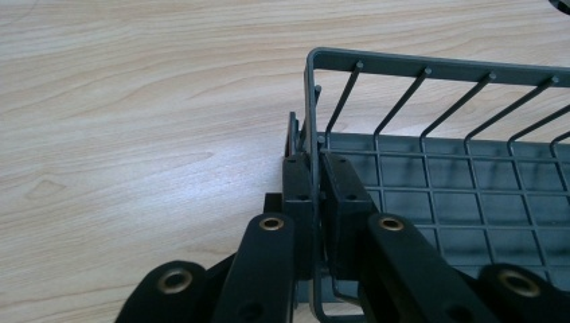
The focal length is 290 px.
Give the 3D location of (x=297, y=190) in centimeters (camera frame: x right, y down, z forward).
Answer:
(0.4, 0.9, 8.5)

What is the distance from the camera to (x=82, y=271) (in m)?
0.164

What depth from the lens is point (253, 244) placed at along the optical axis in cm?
6.5

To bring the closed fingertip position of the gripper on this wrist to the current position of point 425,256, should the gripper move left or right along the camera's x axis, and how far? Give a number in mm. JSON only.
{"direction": "right", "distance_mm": 19}

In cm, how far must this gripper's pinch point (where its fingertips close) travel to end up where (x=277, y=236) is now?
4.7

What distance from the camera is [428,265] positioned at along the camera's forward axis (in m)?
0.058

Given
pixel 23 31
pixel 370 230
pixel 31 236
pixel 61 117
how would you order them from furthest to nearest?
1. pixel 23 31
2. pixel 61 117
3. pixel 31 236
4. pixel 370 230

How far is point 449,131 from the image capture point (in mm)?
222

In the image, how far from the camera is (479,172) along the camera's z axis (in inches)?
8.10

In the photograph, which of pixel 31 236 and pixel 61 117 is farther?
pixel 61 117

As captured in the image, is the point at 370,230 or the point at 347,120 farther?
the point at 347,120

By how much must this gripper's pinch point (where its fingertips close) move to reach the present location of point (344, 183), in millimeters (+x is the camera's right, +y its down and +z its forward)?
(8, 0, -26)

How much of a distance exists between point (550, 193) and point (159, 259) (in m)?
0.264

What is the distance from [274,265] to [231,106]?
6.62 inches

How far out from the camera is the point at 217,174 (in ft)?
0.633

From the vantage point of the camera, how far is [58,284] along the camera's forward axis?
161 millimetres

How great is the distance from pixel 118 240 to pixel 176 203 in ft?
0.125

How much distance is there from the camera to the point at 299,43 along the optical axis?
23.8cm

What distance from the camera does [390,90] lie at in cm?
23.0

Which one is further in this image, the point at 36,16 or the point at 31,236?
the point at 36,16

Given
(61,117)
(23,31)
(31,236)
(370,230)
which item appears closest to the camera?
(370,230)

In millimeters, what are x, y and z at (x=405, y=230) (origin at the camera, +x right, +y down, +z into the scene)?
(29, 17, 70)

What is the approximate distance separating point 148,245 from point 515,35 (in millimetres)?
348

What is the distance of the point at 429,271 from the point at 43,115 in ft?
0.796

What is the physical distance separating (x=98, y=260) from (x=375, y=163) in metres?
0.181

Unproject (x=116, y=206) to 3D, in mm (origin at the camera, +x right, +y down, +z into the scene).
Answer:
(-103, 28, 179)

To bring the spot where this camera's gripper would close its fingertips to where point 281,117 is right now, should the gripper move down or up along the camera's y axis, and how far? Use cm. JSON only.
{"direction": "up", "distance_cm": 3.8}
